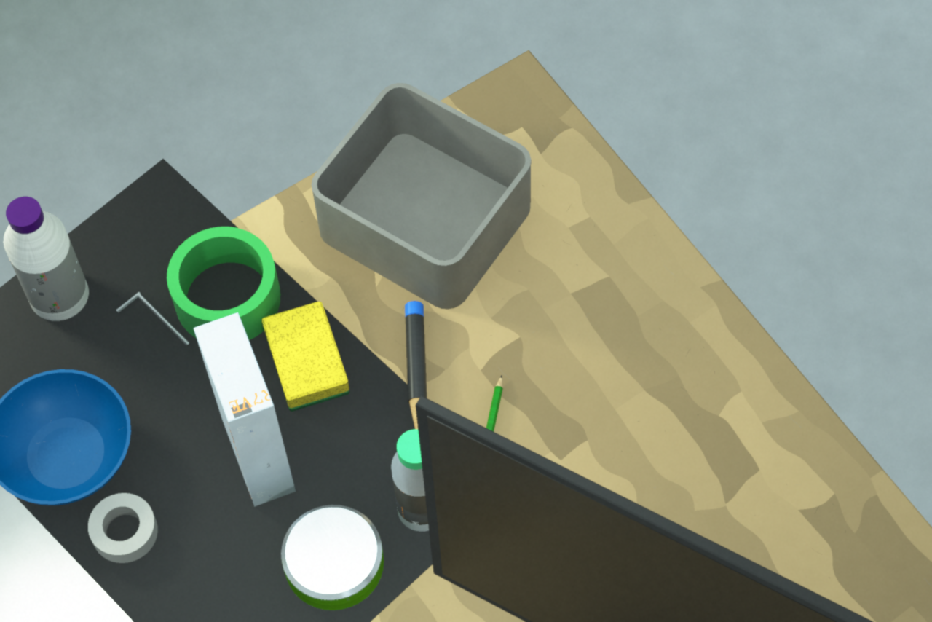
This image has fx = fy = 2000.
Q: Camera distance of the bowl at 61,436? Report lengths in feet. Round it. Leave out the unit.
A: 6
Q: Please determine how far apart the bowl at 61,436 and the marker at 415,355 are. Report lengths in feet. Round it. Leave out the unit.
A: 1
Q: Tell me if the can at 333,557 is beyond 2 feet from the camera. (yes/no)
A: yes
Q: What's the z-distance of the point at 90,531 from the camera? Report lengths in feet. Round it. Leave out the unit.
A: 6
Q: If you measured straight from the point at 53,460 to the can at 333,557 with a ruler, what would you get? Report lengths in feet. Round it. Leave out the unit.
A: 1
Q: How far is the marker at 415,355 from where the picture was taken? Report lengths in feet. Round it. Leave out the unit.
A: 6
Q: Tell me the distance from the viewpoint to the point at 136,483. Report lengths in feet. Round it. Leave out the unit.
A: 6
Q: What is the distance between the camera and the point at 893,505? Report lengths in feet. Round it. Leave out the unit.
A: 6
